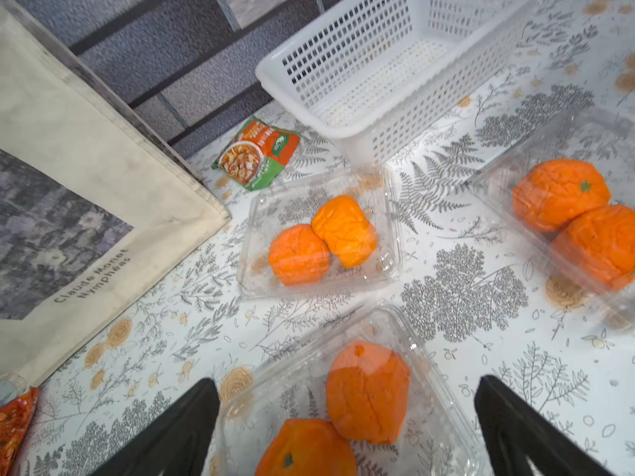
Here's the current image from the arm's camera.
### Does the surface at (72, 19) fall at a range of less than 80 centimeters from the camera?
yes

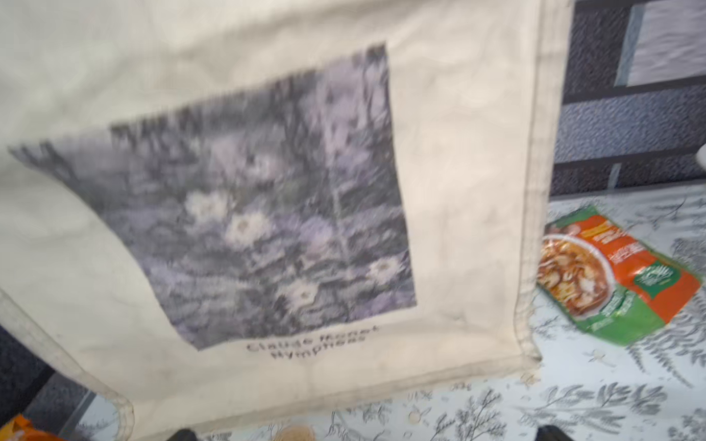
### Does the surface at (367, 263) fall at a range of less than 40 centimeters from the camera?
yes

